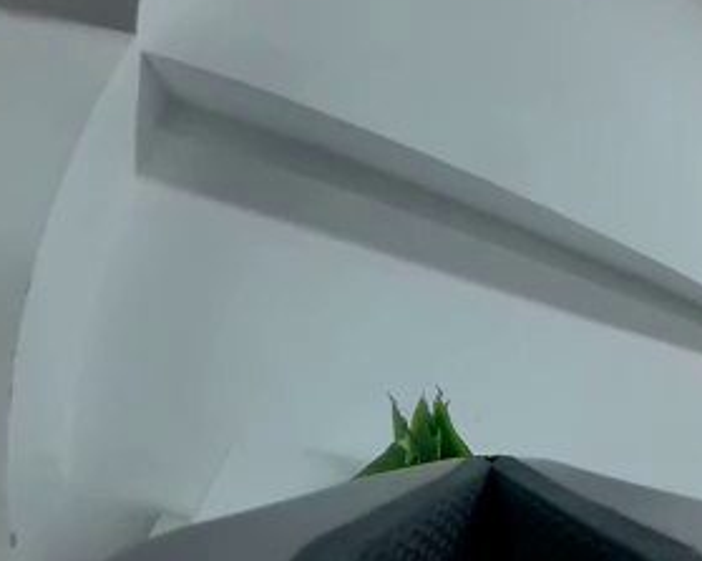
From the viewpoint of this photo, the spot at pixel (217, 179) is 69.9 cm away.
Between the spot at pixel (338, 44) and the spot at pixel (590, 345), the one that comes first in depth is the spot at pixel (338, 44).
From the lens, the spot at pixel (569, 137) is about 63.0 cm away.
